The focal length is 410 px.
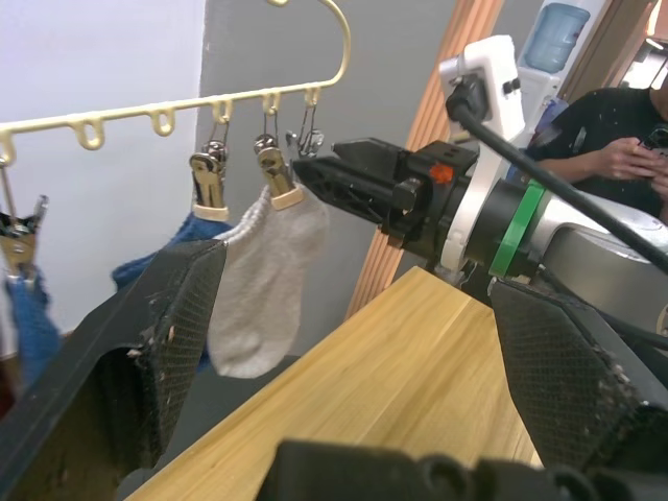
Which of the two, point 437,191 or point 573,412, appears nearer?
point 573,412

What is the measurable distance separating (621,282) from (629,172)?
81.3 cm

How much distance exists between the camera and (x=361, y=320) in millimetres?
509

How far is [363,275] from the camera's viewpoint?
0.66 m

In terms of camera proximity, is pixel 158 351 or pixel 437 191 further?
pixel 437 191

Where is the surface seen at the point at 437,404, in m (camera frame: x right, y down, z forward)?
(0.112, 0.159, 0.412)

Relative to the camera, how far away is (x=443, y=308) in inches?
21.05

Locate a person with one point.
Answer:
(626, 136)

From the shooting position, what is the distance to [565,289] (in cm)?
19.4

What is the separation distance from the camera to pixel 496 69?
187 mm

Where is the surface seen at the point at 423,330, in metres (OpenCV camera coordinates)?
(0.117, 0.101, 0.501)

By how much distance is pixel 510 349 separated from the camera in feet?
0.32

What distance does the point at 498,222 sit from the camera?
8.22 inches

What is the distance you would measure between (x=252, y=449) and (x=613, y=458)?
1.120 ft

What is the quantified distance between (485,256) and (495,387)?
0.28 metres

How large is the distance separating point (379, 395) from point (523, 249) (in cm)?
26.3

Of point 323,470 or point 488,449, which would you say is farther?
point 488,449

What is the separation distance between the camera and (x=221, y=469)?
1.096 feet
